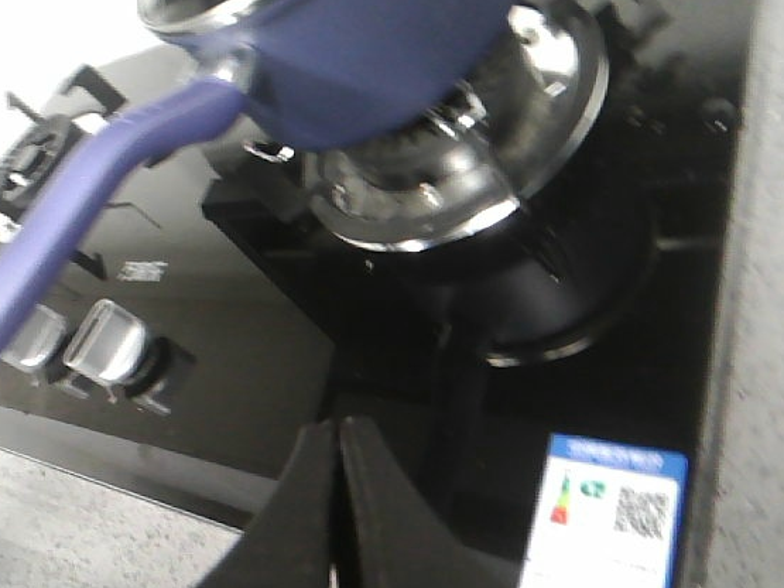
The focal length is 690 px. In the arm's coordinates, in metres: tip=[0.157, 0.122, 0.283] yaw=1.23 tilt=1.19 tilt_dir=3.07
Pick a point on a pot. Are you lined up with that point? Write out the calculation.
Pot: at (369, 33)
Spot straight below the gripper: below the picture
Gap right in the picture ≈ 0.001 m
Gap up in the picture ≈ 0.182 m
Picture right, in the arm's axes = (cos(yaw), sin(yaw)) = (cos(1.23), sin(1.23)) = (0.334, 0.942)
Picture up, in the arm's axes = (-sin(yaw), cos(yaw)) = (-0.942, 0.334)
Move = gap right · picture right + gap up · picture up = 0.001 · (0.334, 0.942) + 0.182 · (-0.942, 0.334) = (-0.171, 0.062) m
Target = tip + move = (0.157, 0.122) + (-0.171, 0.062) = (-0.014, 0.184) m
Distance to move = √((-0.171)² + 0.062²) = 0.182 m
Lined up (within 0.02 m)? 0.182 ≥ 0.02, so no
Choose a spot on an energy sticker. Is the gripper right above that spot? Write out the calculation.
Energy sticker: at (602, 519)
Spot straight below the gripper: below the picture
Gap right in the picture ≈ 0.003 m
Gap up in the picture ≈ 0.045 m
Picture right, in the arm's axes = (cos(yaw), sin(yaw)) = (cos(1.23), sin(1.23)) = (0.334, 0.942)
Picture up, in the arm's axes = (-sin(yaw), cos(yaw)) = (-0.942, 0.334)
Move = gap right · picture right + gap up · picture up = 0.003 · (0.334, 0.942) + 0.045 · (-0.942, 0.334) = (-0.041, 0.018) m
Target = tip + move = (0.157, 0.122) + (-0.041, 0.018) = (0.116, 0.140) m
Distance to move = √((-0.041)² + 0.018²) = 0.045 m
Lined up (within 0.02 m)? 0.045 ≥ 0.02, so no
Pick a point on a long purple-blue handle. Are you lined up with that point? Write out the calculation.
Long purple-blue handle: at (45, 257)
Spot straight below the gripper: below the picture
Gap right in the picture ≈ -0.104 m
Gap up in the picture ≈ 0.101 m
Picture right, in the arm's axes = (cos(yaw), sin(yaw)) = (cos(1.23), sin(1.23)) = (0.334, 0.942)
Picture up, in the arm's axes = (-sin(yaw), cos(yaw)) = (-0.942, 0.334)
Move = gap right · picture right + gap up · picture up = -0.104 · (0.334, 0.942) + 0.101 · (-0.942, 0.334) = (-0.130, -0.064) m
Target = tip + move = (0.157, 0.122) + (-0.130, -0.064) = (0.027, 0.058) m
Distance to move = √((-0.130)² + (-0.064)²) = 0.145 m
Lined up (within 0.02 m)? 0.145 ≥ 0.02, so no
